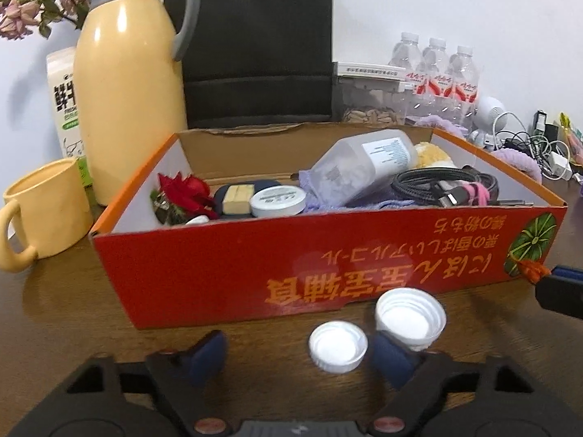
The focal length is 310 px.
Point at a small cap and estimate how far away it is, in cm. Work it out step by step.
Location: (337, 351)
Edges: (310, 334), (363, 359)
Apparent span = sqrt((363 - 310)**2 + (359 - 334)**2) = 59 px
Physical span ~ 3.1 cm
Depth = focal length * physical span / apparent span = 310 * 3.1 / 59 = 16.3 cm
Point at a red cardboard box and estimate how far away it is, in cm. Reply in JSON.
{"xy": [302, 263], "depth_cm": 15.5}
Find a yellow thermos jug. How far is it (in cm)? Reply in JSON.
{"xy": [129, 83], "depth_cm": 23.9}
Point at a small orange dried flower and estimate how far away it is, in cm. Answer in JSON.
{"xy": [530, 271], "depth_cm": 13.9}
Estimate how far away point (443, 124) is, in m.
0.359
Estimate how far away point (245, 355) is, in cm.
15.9
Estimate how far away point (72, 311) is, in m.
0.178
